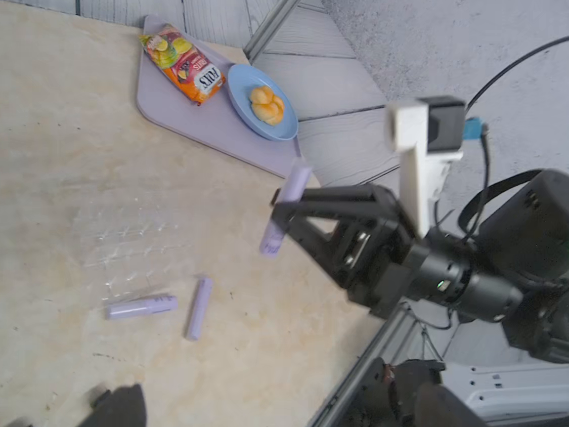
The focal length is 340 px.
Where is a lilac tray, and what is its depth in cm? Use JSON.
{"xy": [210, 125], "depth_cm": 62.6}
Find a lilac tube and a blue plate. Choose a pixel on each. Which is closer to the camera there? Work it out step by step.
Lilac tube: at (156, 304), depth ≈ 40.8 cm
Blue plate: at (247, 78), depth ≈ 75.9 cm
Depths: 40.8 < 75.9
Closer to the camera: lilac tube
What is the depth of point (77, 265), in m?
0.38
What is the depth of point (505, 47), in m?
0.62
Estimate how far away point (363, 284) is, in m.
0.24
